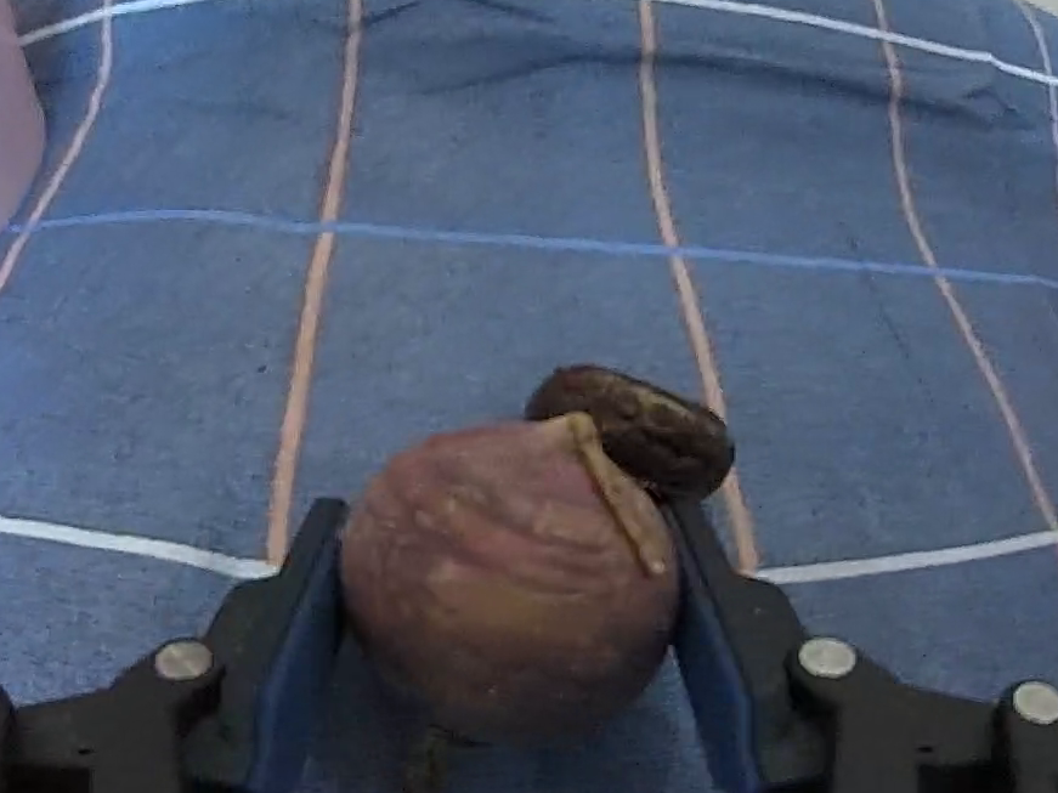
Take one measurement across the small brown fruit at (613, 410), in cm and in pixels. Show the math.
Real span: about 3.5 cm
Edge pixels: (551, 373), (725, 477)
Span in the image = sqrt((725 - 551)^2 + (477 - 373)^2) = 203 px
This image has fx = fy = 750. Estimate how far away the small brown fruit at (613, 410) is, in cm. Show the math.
Distance = focal length * real span / span in the image = 750 * 3.5 / 203 = 12.9 cm
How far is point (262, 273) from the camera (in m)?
0.170
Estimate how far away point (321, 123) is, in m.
0.206
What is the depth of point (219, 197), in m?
0.187
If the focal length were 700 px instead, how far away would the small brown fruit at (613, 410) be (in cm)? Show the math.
Distance = focal length * real span / span in the image = 700 * 3.5 / 203 = 12.1 cm
